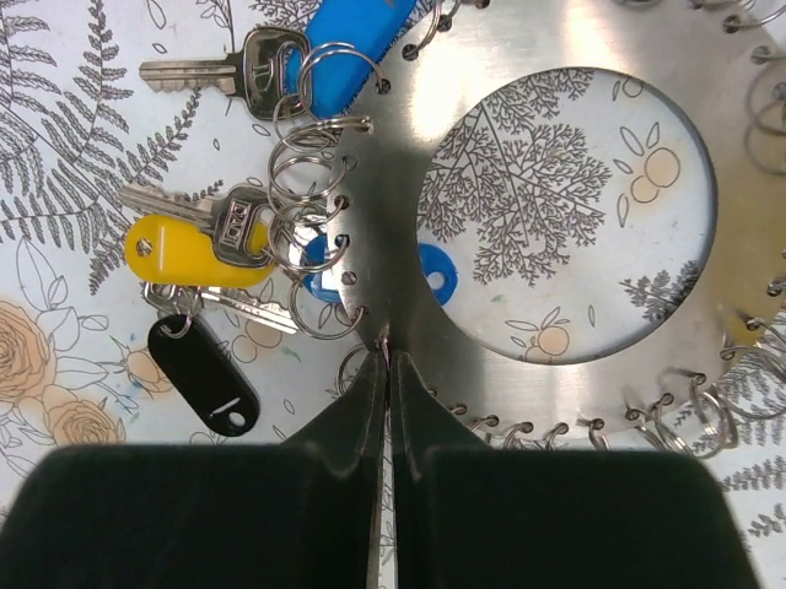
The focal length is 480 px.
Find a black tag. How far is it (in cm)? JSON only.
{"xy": [200, 371], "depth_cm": 16.3}
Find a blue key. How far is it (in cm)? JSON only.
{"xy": [370, 25], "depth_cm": 12.6}
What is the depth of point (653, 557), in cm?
3.0
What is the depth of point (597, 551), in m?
0.03
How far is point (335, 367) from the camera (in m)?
0.16
